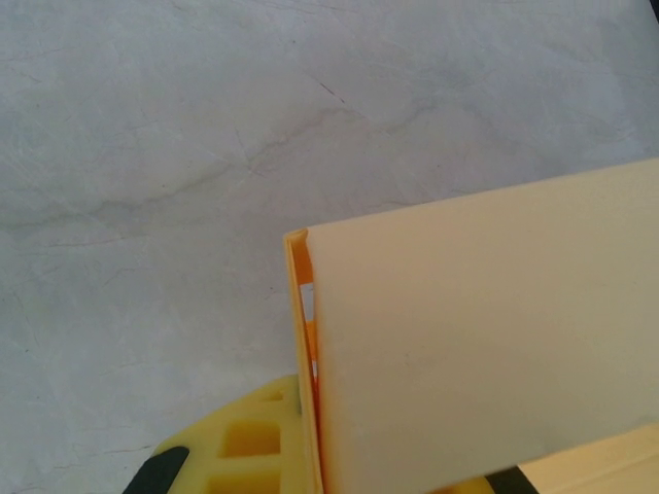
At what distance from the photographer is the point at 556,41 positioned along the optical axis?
29.7cm

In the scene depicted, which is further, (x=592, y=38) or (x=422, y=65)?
(x=592, y=38)

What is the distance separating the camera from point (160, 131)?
0.656 ft

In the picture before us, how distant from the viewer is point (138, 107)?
7.86 inches

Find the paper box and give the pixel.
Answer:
[483, 340]

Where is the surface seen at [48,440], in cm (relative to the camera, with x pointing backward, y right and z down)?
(-15.9, -10.9, 7.7)

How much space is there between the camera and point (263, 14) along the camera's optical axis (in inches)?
9.13

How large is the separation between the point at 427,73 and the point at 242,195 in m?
0.146

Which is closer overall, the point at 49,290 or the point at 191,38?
the point at 49,290

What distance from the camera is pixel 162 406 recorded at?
173 millimetres

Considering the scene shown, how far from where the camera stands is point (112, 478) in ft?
0.532

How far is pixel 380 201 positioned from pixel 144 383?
5.79 inches

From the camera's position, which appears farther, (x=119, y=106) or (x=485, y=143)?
(x=485, y=143)

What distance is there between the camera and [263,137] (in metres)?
0.214

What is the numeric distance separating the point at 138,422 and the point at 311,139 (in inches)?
6.31

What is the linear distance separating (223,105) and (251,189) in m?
0.049

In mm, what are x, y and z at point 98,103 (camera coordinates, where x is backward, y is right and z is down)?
(-195, -109, -70)

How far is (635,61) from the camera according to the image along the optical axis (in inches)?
12.50
